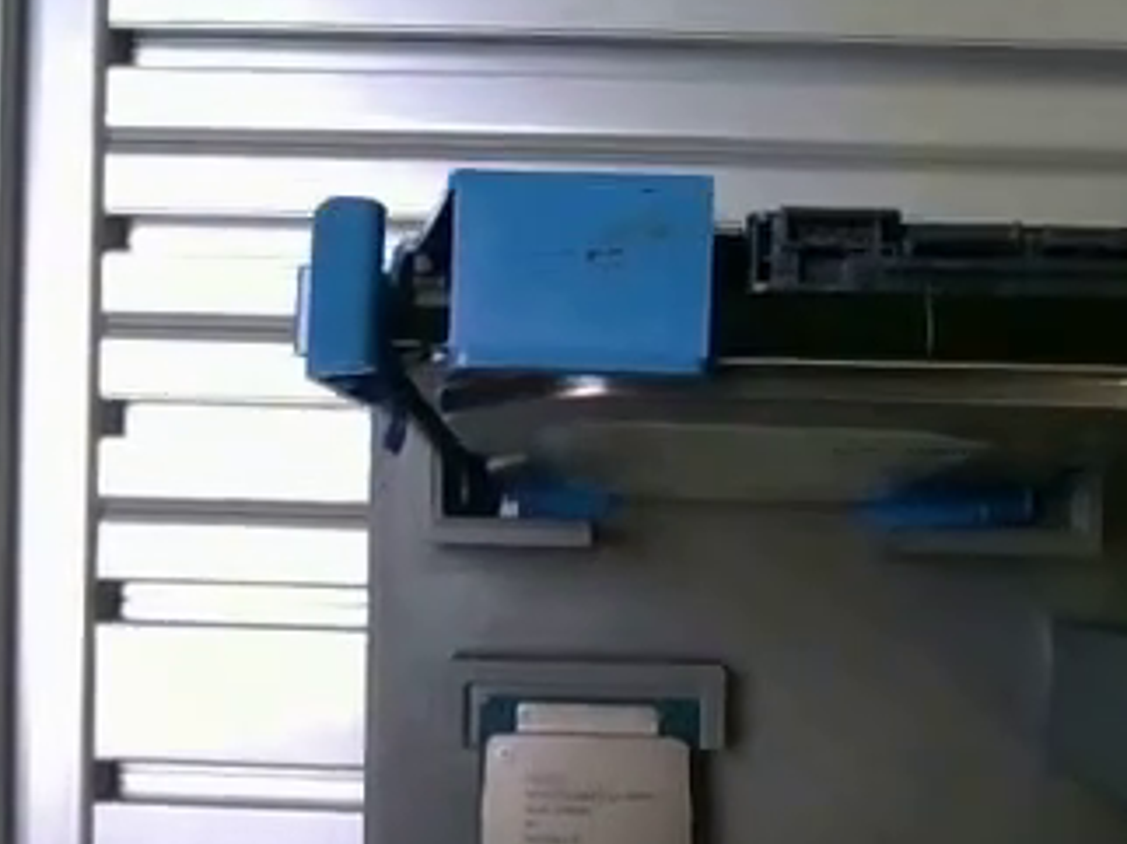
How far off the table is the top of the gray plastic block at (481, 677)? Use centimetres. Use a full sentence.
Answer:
Measured up from the table, the highest point of the gray plastic block at (481, 677) is at 1.9 cm.
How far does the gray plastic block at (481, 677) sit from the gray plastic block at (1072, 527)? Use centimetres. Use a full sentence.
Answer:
The distance separating the gray plastic block at (1072, 527) and the gray plastic block at (481, 677) is roughly 11.6 cm.
